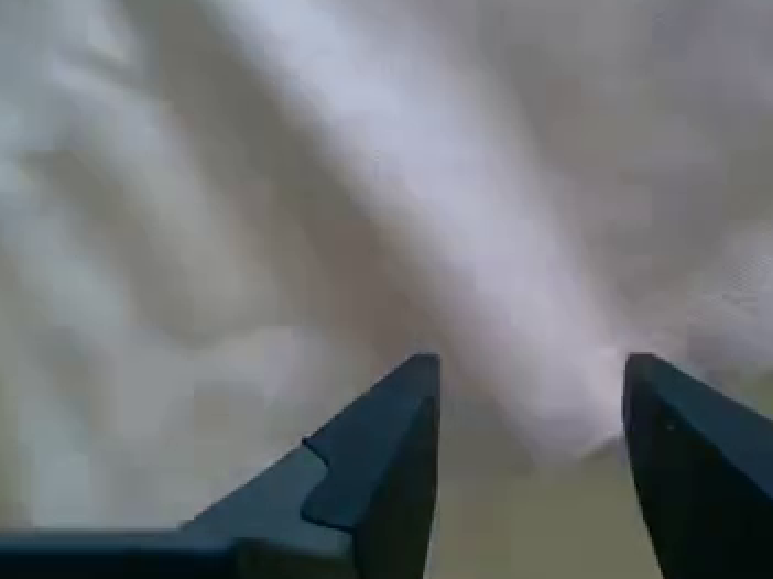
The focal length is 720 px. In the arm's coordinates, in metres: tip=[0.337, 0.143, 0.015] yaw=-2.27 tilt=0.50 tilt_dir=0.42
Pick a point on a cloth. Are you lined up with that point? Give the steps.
Cloth: at (243, 130)
Where the gripper would land: (594, 346)
Error right in the image ≈ -0.082 m
Error up in the image ≈ 0.040 m
Image right, in the arm's axes = (cos(yaw), sin(yaw)) = (cos(-2.27), sin(-2.27)) = (-0.644, -0.765)
Image up, in the arm's axes = (-sin(yaw), cos(yaw)) = (0.765, -0.644)
Move = error right × image right + error up × image up = -0.082 × (-0.644, -0.765) + 0.040 × (0.765, -0.644) = (0.083, 0.037) m
New position = tip + move = (0.337, 0.143) + (0.083, 0.037) = (0.420, 0.180) m
Distance to move = √(0.083² + 0.037²) = 0.091 m
Lined up (within 0.02 m)? 0.091 ≥ 0.02, so no
